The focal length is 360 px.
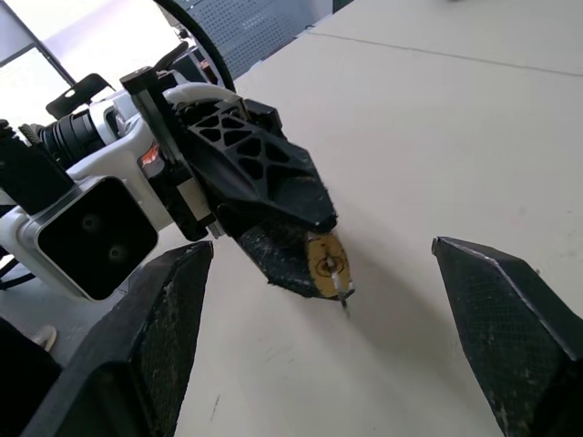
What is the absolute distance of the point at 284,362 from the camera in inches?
8.52

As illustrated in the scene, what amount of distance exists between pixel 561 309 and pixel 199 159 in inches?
4.40

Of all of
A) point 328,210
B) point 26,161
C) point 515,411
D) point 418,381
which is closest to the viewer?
point 515,411

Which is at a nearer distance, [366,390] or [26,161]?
[26,161]

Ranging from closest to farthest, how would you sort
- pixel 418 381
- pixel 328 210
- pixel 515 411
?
pixel 515 411 → pixel 328 210 → pixel 418 381

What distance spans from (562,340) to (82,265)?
0.146 m

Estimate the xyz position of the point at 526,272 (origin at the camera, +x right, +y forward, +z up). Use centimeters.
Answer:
(4.7, 7.1, -1.1)

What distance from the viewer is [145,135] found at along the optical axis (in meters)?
0.159

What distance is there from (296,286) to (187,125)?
0.271 ft

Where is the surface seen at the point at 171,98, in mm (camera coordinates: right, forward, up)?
(-51, 158, 53)

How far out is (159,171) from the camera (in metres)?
0.139

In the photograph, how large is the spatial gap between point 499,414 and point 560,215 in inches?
6.91

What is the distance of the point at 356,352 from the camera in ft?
0.658

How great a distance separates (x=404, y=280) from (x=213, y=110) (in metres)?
0.148

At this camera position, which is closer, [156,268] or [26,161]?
[156,268]

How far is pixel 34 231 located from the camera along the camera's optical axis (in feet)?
0.418

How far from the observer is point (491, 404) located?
7.4 cm

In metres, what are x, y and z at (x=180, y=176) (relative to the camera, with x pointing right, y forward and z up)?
(-0.042, 0.139, 0.016)

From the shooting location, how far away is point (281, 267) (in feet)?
0.434

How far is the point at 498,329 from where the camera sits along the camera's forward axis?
0.071 m

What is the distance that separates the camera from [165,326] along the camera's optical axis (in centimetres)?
6.7

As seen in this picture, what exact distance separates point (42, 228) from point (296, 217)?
0.096m
